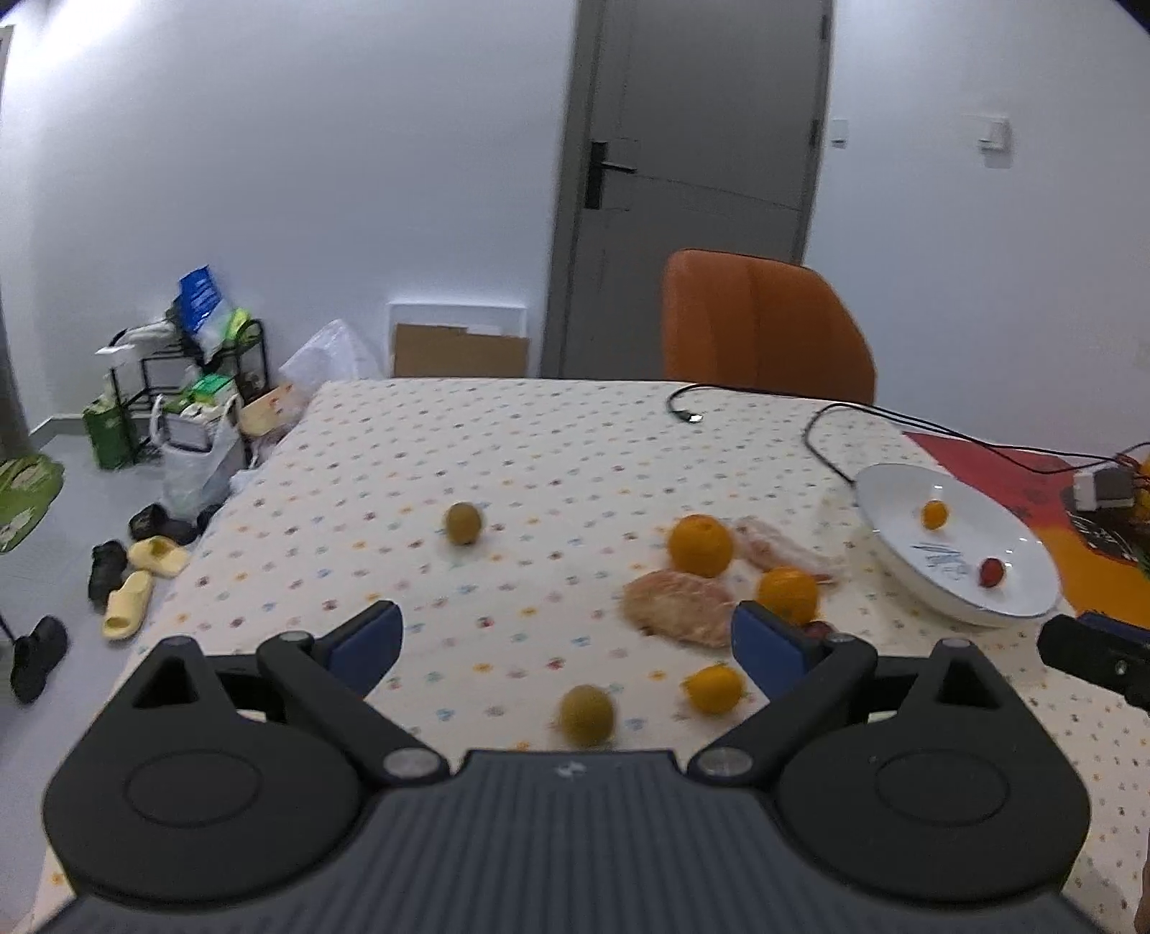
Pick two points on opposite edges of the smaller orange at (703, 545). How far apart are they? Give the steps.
Real span ≈ 4.2 cm
Edge pixels: (667, 537), (733, 552)
Apparent span = √((733 - 667)² + (552 - 537)²) = 68 px
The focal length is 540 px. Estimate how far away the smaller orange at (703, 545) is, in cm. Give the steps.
Depth = focal length · real span / apparent span = 540 · 4.2 / 68 = 33.4 cm
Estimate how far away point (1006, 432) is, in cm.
85.3
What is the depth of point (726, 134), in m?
1.434
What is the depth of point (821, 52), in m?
1.258
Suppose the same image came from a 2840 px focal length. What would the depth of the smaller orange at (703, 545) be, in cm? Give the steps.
Depth = focal length · real span / apparent span = 2840 · 4.2 / 68 = 175.4 cm
